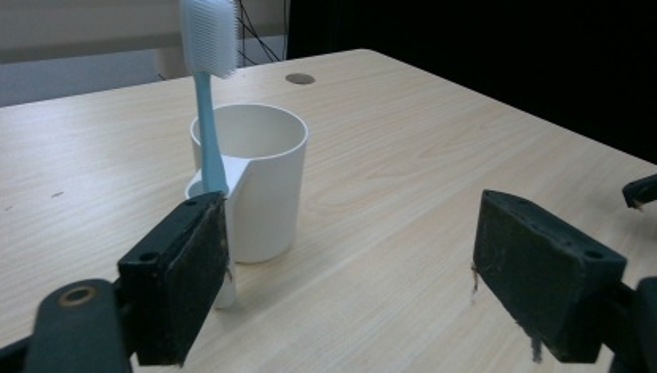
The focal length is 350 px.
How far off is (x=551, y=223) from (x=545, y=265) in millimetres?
11

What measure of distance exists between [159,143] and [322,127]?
189 millimetres

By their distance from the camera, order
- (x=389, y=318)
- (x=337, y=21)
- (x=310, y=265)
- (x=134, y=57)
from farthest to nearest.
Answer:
(x=134, y=57) → (x=337, y=21) → (x=310, y=265) → (x=389, y=318)

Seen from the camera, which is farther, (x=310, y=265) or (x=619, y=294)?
(x=310, y=265)

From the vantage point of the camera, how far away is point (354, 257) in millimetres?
273

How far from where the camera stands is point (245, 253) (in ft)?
0.80

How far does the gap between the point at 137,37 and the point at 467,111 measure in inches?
53.37

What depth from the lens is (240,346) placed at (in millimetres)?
207

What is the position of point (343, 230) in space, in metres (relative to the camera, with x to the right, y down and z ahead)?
(0.013, 0.038, 0.294)

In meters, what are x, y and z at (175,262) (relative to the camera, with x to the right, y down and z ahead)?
(-0.031, 0.015, 0.068)

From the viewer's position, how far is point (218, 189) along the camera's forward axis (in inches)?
6.34

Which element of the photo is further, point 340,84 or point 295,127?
point 340,84

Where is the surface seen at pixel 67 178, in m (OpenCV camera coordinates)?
(-0.234, -0.007, 0.305)

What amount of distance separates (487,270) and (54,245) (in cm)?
28.8

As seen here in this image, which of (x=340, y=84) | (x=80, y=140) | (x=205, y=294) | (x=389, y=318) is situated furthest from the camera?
(x=340, y=84)

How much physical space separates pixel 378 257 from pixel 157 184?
8.16 inches

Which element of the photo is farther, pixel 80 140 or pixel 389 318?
pixel 80 140

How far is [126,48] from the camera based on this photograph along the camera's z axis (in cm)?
134.5

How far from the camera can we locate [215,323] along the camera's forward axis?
21.6cm

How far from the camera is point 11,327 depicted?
198 mm

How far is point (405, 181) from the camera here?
36.3 cm

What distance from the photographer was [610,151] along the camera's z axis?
1.574 ft
